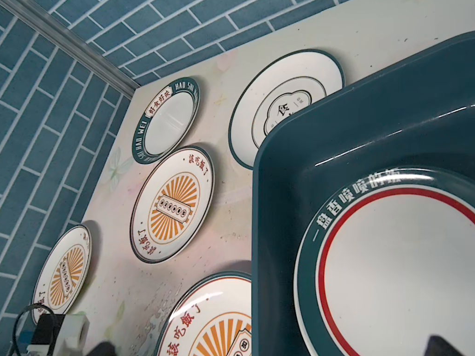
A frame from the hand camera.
- Sharing only one half of the picture, left or right, which half would mostly leave out the bin at (462, 92)? Return JSON.
- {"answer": "left"}
- If someone looks at this photo as it is, which side, right or left, should they search for the bin at (462, 92)? Return JSON.
- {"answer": "right"}
